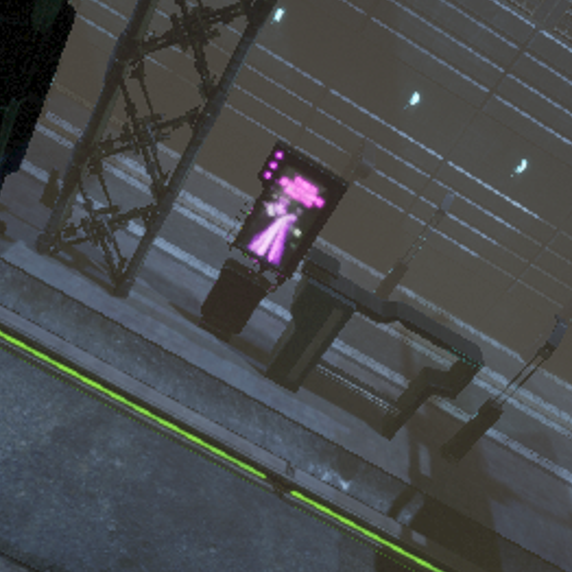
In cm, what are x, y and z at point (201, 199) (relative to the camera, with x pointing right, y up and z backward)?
(-359, 354, -2956)

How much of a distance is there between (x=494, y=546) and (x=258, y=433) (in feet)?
26.2

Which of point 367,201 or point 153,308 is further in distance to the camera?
point 367,201

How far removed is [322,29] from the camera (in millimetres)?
29786

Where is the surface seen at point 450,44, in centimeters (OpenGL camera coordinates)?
(655, 959, -2928)

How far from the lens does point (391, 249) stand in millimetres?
33257

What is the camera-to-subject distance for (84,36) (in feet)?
101

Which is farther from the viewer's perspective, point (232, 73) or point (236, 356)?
point (236, 356)

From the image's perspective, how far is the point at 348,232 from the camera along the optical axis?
3315 centimetres

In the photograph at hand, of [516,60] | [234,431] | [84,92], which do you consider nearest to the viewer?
[234,431]

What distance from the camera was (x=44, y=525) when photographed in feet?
46.3

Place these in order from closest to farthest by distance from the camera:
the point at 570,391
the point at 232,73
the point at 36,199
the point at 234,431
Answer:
the point at 232,73, the point at 234,431, the point at 36,199, the point at 570,391

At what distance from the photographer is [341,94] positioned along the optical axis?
30671 mm

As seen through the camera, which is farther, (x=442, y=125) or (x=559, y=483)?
(x=442, y=125)

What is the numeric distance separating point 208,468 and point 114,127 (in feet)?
59.9

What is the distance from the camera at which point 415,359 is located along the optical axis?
27828mm

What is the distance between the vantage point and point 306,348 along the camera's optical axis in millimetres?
20505

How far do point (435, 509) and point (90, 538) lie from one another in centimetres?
1066

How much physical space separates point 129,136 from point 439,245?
1824 centimetres

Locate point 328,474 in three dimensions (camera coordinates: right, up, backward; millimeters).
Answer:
(1208, -5526, -20015)

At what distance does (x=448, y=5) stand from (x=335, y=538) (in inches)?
831

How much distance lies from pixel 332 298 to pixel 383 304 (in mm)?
1913

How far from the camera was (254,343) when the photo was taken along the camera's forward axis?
22301 mm
